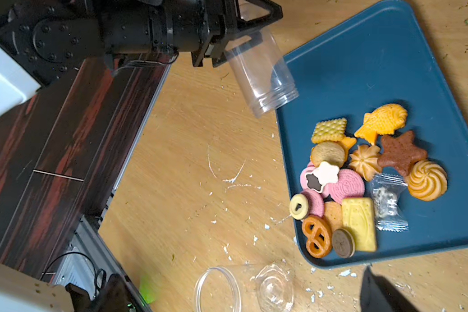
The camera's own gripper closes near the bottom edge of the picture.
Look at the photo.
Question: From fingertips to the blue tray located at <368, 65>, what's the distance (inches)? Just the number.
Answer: 15.5

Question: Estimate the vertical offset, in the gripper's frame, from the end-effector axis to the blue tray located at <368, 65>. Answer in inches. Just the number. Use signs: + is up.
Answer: -1.4

